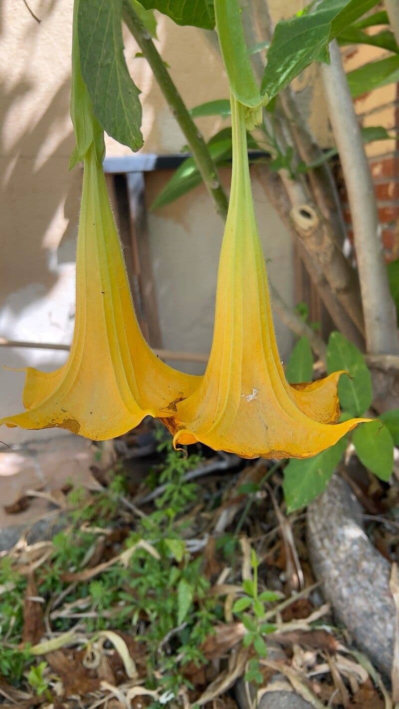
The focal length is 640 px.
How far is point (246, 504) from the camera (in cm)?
80.9
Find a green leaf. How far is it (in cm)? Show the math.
Pixel: (356, 371)
Edges: (335, 332), (363, 413)
Apparent size = sqrt((363 - 335)^2 + (413 - 332)^2) = 86 px
True size ≈ 8.1 cm
Distance from the camera = focal length * true size / apparent size = 640 * 8.1 / 86 = 60.3 cm
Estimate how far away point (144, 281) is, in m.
0.90
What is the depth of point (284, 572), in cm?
72.6
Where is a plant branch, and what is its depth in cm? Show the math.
Pixel: (308, 261)
Edges: (259, 164), (360, 349)
Apparent size = sqrt((360 - 259)^2 + (349 - 164)^2) = 211 px
True size ≈ 24.3 cm
Distance from the camera = focal length * true size / apparent size = 640 * 24.3 / 211 = 73.7 cm
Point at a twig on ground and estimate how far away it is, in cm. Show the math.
Pixel: (193, 475)
Edges: (135, 501), (237, 456)
Apparent size = sqrt((237 - 135)^2 + (501 - 456)^2) = 111 px
True size ≈ 15.1 cm
Distance from the camera = focal length * true size / apparent size = 640 * 15.1 / 111 = 87.1 cm
